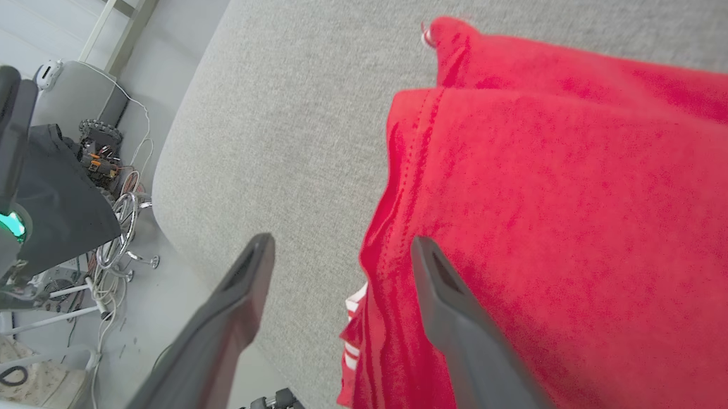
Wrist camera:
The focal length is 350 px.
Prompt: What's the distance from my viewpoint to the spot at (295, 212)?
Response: 22.0 cm.

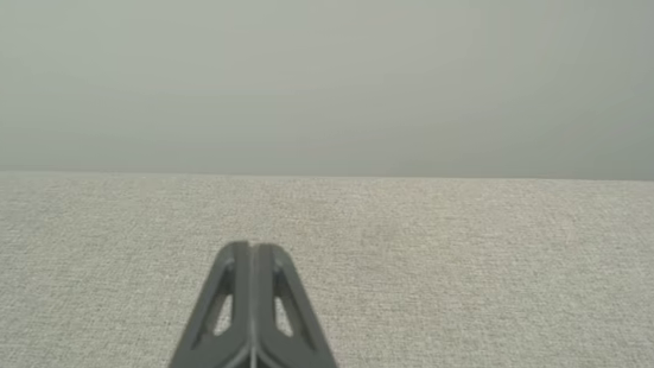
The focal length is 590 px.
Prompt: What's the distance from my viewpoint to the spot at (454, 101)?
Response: 64.1 cm.

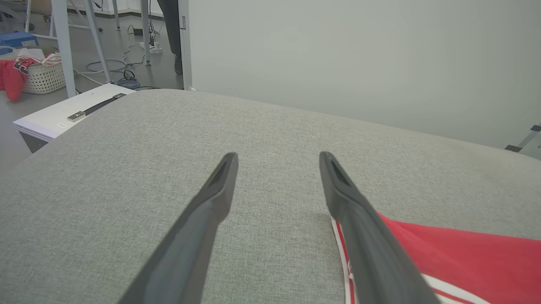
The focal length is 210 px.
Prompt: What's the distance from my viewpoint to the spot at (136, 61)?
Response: 151.5 cm.

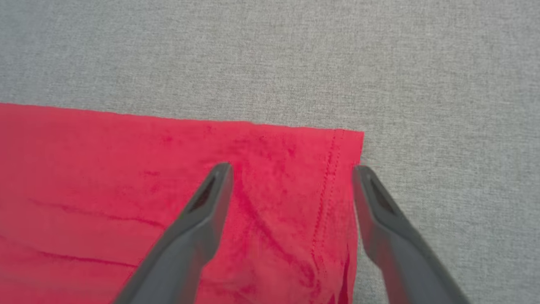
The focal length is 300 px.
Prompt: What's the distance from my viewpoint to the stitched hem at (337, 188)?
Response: 17.0 cm.

